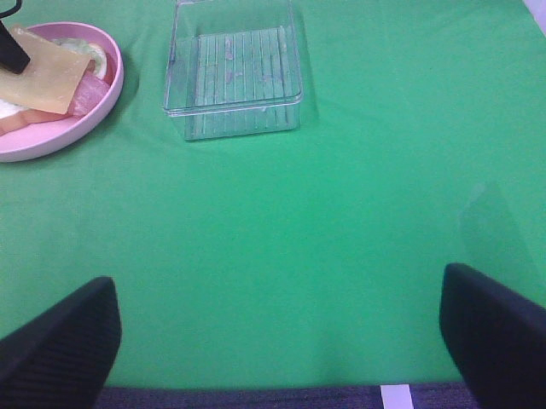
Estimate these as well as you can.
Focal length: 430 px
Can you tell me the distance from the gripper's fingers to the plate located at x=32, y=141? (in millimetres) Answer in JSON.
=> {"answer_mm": 418}
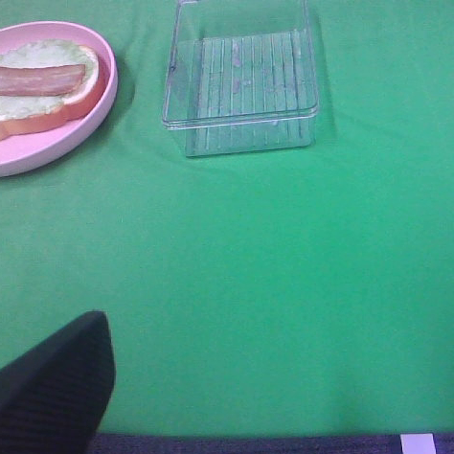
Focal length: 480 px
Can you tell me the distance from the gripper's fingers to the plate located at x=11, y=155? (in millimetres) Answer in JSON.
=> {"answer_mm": 419}
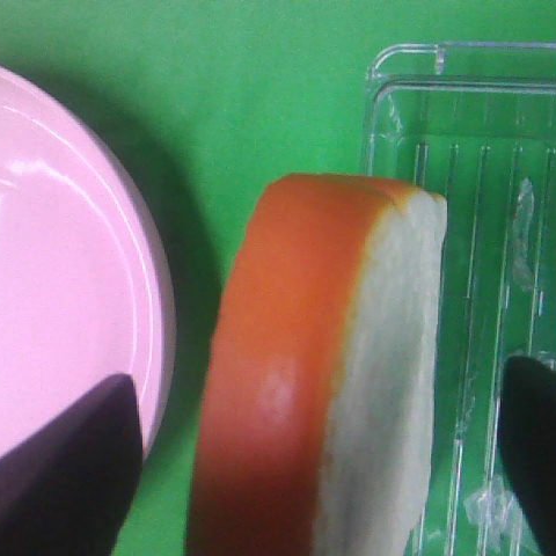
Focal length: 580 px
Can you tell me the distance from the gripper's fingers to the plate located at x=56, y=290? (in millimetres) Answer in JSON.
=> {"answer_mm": 144}
